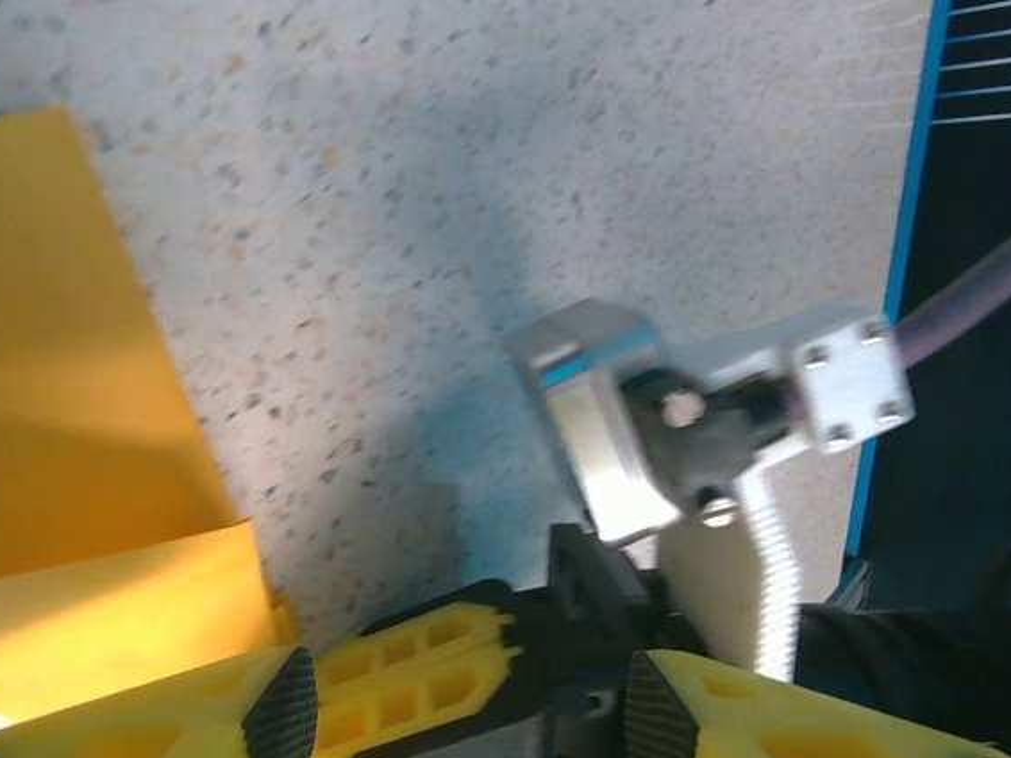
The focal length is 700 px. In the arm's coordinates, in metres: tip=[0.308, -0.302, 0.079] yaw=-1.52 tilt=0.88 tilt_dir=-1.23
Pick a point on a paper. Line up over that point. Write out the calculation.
Paper: at (15, 358)
Going straight down, the gripper lands at: (215, 547)
Gap right in the image ≈ -0.029 m
Gap up in the image ≈ 0.041 m
Image right, in the arm's axes = (cos(yaw), sin(yaw)) = (cos(-1.52), sin(-1.52)) = (0.051, -0.999)
Image up, in the arm's axes = (-sin(yaw), cos(yaw)) = (0.999, 0.051)
Move = gap right × image right + gap up × image up = -0.029 × (0.051, -0.999) + 0.041 × (0.999, 0.051) = (0.039, 0.031) m
Goal = tip + move = (0.308, -0.302) + (0.039, 0.031) = (0.347, -0.271) m
Length of the move = √(0.039² + 0.031²) = 0.050 m
Lined up before moving (within 0.02 m)? 0.050 ≥ 0.02, so no
